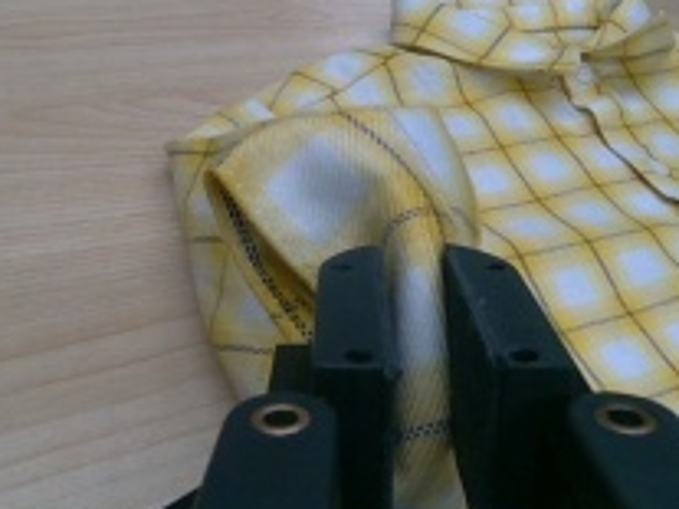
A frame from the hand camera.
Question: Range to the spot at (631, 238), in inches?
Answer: 10.3in

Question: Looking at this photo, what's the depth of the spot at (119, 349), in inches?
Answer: 7.9in

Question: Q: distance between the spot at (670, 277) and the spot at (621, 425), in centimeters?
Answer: 20.3cm

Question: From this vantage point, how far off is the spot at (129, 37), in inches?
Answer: 11.8in

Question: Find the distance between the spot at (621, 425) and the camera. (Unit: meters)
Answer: 0.073m

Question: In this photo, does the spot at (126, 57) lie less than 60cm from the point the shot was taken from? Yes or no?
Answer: Yes

